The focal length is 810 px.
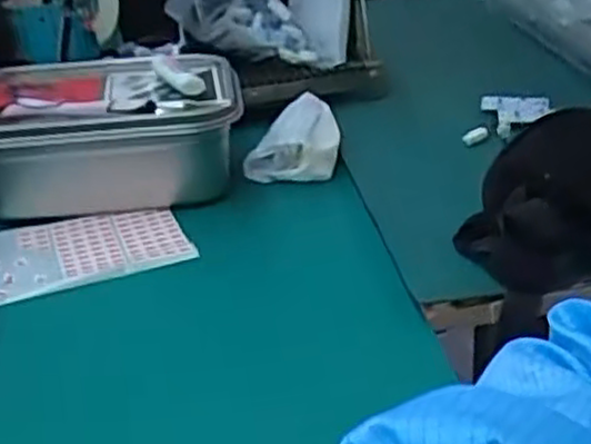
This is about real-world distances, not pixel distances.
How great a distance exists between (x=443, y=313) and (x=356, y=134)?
41.4 centimetres

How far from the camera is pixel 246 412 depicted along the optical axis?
791 mm

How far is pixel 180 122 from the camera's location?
66.2 centimetres

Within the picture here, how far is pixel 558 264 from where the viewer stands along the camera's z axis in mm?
547

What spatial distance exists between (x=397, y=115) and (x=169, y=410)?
41.7cm

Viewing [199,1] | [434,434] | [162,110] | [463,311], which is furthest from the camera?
[199,1]

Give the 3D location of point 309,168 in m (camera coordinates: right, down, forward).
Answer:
(0.012, -0.047, 0.727)

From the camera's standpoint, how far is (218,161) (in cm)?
72.4

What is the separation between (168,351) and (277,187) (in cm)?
18.1

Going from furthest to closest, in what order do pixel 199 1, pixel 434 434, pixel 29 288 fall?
pixel 199 1
pixel 29 288
pixel 434 434

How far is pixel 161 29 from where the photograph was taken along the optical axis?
3.523 ft

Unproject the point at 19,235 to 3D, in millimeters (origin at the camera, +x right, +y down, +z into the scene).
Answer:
(-229, 11, 683)

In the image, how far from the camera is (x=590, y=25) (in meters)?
0.88

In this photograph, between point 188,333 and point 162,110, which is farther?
point 188,333

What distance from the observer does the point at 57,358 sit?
0.75 metres

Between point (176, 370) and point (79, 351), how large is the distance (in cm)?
8.9

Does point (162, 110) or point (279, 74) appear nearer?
point (162, 110)

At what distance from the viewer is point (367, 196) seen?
0.99 meters

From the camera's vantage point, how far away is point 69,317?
2.358 feet

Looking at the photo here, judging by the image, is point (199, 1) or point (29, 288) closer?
point (29, 288)

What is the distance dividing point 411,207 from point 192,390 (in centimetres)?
39.5

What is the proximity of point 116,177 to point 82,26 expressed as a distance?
0.24m

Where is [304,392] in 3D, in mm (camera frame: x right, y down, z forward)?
(9, 166, 787)
